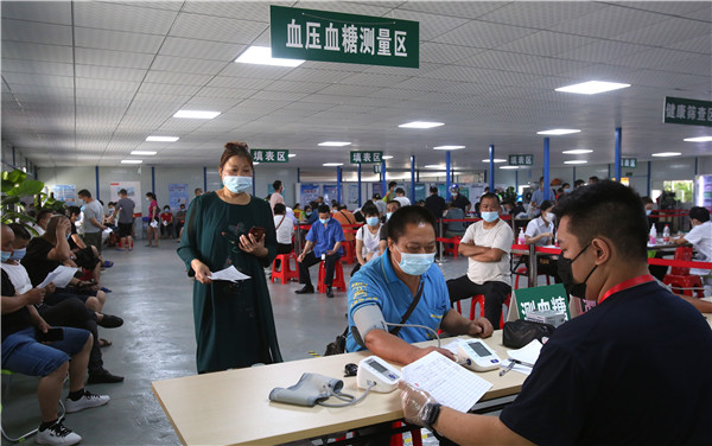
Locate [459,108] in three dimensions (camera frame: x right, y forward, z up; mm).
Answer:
(1703, 8695, 1878)

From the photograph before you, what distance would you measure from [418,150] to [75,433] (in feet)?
46.9

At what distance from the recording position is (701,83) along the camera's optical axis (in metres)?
6.95

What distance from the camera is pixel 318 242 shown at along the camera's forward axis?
7.91 m

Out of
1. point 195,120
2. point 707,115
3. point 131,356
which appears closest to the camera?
point 131,356

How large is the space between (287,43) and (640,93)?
6.19 metres

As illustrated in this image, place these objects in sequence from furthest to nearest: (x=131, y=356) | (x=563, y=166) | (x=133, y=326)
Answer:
(x=563, y=166) > (x=133, y=326) > (x=131, y=356)

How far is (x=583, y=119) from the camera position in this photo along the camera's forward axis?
33.6 ft

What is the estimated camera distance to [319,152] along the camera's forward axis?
55.5ft

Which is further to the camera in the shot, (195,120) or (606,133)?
(606,133)

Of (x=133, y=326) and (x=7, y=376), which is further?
(x=133, y=326)

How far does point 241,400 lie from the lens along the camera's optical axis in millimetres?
1760

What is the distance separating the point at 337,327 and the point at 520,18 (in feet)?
11.4

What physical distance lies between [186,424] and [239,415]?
6.1 inches

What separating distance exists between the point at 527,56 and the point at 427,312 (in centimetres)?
397

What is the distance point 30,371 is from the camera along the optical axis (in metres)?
2.98

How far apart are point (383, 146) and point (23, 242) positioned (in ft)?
40.2

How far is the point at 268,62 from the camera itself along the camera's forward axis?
18.1 ft

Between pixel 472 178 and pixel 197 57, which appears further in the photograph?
pixel 472 178

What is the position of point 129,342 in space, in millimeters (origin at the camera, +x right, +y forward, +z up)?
(-2217, 5199, -1169)

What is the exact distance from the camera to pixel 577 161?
23.8m

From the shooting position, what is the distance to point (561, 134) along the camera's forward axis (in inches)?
513

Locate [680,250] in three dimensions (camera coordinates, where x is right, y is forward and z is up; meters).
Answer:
(4.40, 7.19, -0.38)
